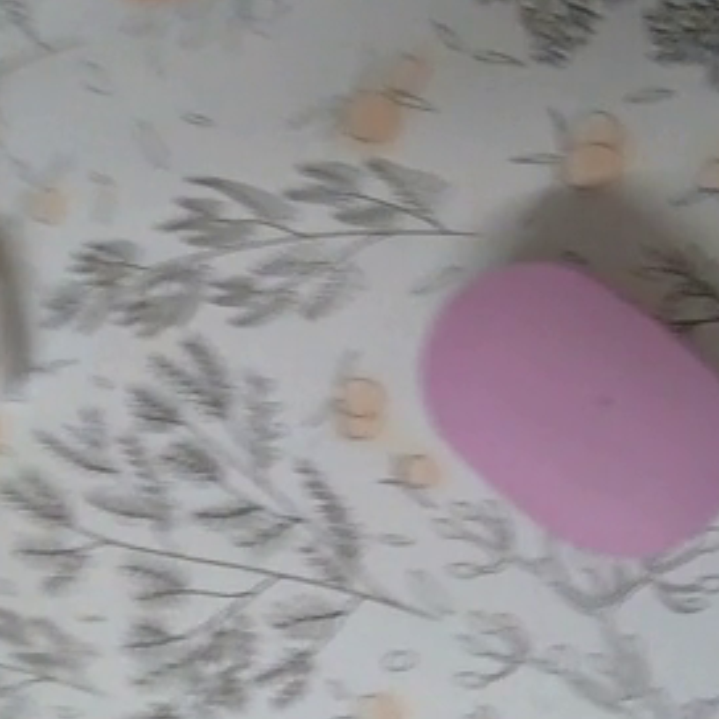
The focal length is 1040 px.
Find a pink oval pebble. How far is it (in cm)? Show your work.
Pixel: (582, 408)
Edge pixels: (451, 302), (713, 516)
Apparent size = √((713 - 451)² + (516 - 302)²) = 338 px
Real size ≈ 5.8 cm
Depth = focal length × real size / apparent size = 1040 × 5.8 / 338 = 17.8 cm
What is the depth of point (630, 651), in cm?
20.0
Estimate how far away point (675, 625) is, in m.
0.195
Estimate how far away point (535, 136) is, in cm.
20.4
